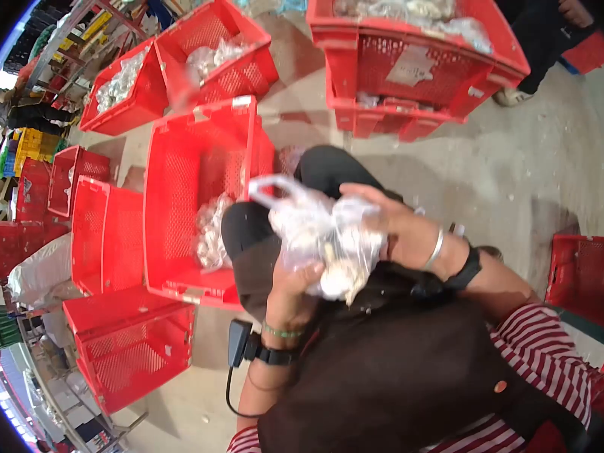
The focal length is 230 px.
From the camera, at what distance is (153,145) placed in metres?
0.657

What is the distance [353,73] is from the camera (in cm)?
44.3

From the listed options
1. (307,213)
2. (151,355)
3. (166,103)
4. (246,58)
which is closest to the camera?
(307,213)

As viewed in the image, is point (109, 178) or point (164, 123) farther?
point (109, 178)

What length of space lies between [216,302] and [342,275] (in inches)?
19.22

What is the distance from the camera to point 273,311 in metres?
0.286

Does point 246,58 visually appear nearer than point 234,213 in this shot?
No

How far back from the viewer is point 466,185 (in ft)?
2.506

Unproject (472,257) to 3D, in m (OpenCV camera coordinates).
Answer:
(0.218, 0.039, 0.235)

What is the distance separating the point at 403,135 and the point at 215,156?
79.8cm

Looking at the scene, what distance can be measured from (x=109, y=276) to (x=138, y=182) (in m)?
0.588

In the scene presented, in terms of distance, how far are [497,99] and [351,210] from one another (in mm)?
1053

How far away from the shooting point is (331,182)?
1.255 ft

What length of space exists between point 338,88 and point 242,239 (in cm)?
43.1

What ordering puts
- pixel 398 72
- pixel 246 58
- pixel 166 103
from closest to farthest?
pixel 398 72, pixel 246 58, pixel 166 103

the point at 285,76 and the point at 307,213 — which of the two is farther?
the point at 285,76

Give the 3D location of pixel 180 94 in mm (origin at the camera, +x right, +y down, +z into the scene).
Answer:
(-576, -624, 852)

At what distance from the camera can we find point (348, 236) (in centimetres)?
25.3

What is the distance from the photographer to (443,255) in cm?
23.9

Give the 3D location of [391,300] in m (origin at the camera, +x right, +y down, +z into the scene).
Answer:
(0.135, 0.112, 0.319)

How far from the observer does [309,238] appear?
0.268m

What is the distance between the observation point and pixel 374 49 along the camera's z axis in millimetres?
354

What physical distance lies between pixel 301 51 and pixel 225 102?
0.537 m
